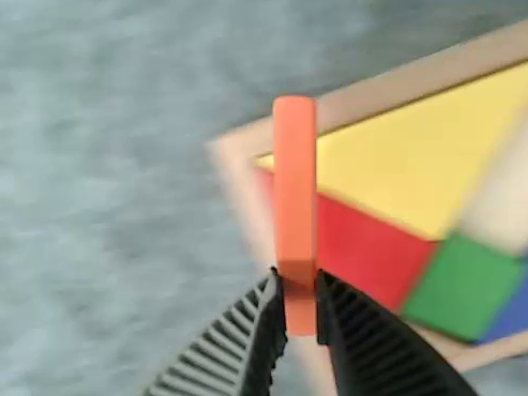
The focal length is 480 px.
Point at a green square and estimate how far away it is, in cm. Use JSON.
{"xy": [469, 279], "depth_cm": 18.1}
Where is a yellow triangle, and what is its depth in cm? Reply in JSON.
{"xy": [409, 164], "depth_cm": 16.8}
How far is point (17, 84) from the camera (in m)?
0.159
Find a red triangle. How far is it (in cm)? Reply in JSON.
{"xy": [368, 253], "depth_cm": 17.7}
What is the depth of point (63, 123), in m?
0.164
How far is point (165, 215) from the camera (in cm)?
17.6
